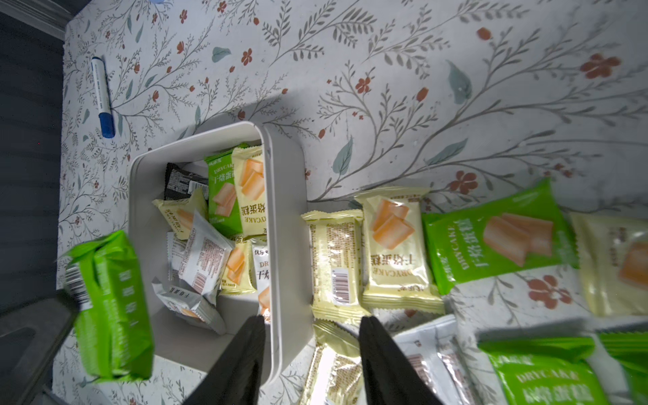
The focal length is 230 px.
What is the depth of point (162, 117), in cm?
32.6
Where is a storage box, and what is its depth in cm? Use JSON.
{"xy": [287, 210], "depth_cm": 18.2}
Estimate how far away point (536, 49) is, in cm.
14.6
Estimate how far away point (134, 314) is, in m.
0.125
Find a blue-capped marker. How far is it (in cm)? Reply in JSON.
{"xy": [102, 95], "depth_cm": 38.8}
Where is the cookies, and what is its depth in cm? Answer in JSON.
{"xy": [392, 245], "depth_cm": 16.5}
